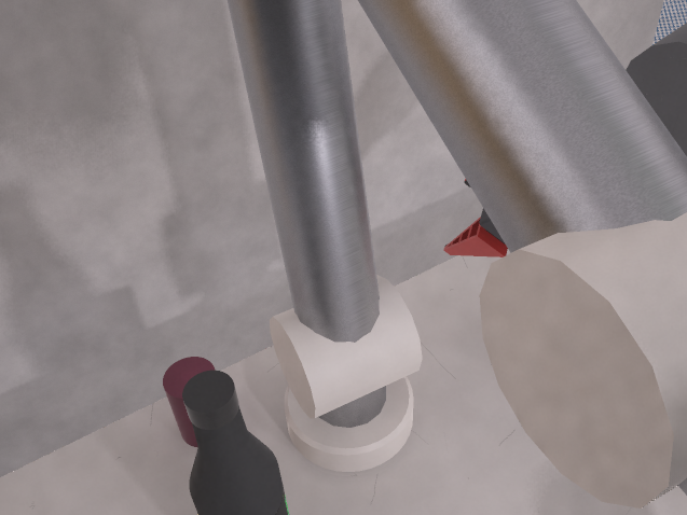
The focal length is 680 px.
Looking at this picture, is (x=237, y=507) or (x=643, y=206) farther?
(x=237, y=507)

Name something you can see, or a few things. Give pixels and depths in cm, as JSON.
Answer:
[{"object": "bottle", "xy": [229, 455], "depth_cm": 41.1}]

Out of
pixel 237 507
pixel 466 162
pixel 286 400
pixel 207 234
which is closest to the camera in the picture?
pixel 466 162

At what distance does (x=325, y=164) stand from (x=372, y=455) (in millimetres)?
273

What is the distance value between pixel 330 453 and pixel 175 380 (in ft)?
0.49

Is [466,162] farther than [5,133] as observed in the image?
No

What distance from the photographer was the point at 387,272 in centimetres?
101.4

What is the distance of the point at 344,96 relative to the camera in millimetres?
443

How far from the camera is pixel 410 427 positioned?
2.037 feet

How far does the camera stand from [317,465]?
611 millimetres

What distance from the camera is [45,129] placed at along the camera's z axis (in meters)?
0.62

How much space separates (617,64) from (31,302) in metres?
0.65

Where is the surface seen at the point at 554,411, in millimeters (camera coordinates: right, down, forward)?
(74, 54, 238)

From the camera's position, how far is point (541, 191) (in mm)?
230

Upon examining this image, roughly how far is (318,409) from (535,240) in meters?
0.34

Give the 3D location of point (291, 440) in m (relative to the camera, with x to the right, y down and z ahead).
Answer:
(-0.048, 0.168, 0.627)

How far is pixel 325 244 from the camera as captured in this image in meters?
0.48

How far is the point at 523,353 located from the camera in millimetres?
244
